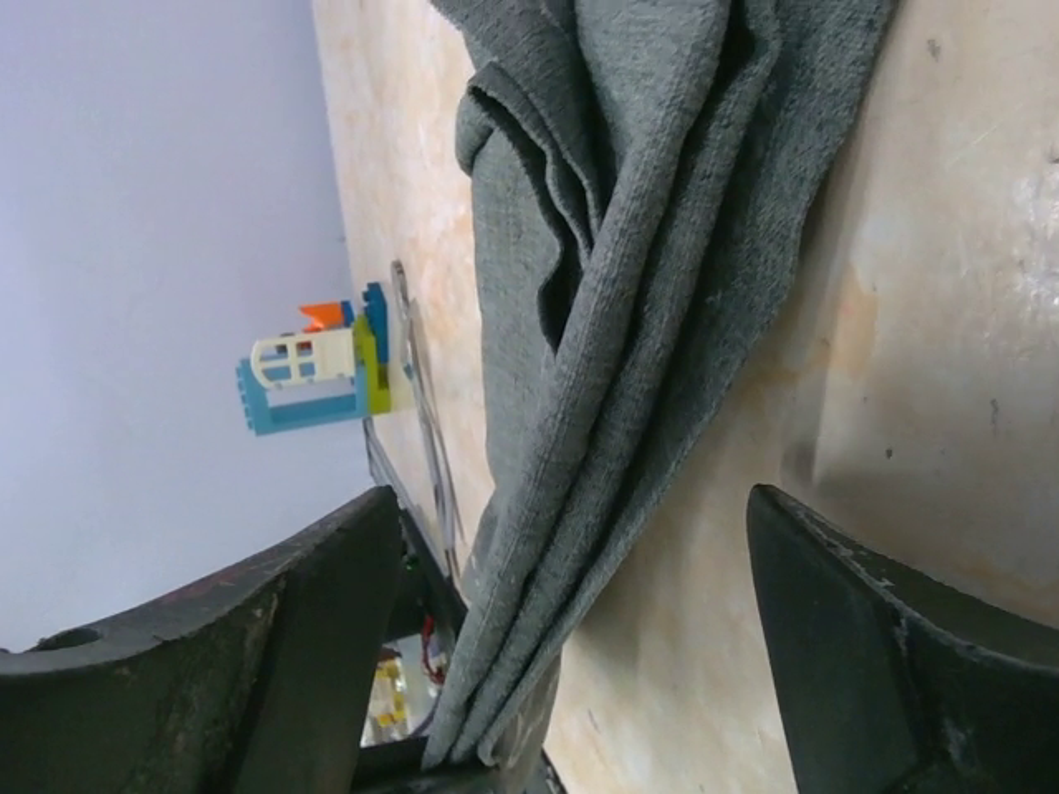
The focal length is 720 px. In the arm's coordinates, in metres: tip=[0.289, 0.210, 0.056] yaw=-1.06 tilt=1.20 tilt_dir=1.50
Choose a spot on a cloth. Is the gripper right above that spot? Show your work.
Cloth: pixel (657, 114)
Going straight down, the gripper lands at: (672, 480)
Gap right in the image ≈ 0.001 m
Gap up in the image ≈ 0.075 m
Image right, in the arm's axes = (cos(yaw), sin(yaw)) = (cos(-1.06), sin(-1.06)) = (0.489, -0.872)
Image up, in the arm's axes = (-sin(yaw), cos(yaw)) = (0.872, 0.489)
Move = gap right × image right + gap up × image up = 0.001 × (0.489, -0.872) + 0.075 × (0.872, 0.489) = (0.066, 0.036) m
Target = tip + move = (0.289, 0.210) + (0.066, 0.036) = (0.355, 0.246) m
Distance to move = √(0.066² + 0.036²) = 0.075 m
Lined up (within 0.02 m)? 0.075 ≥ 0.02, so no
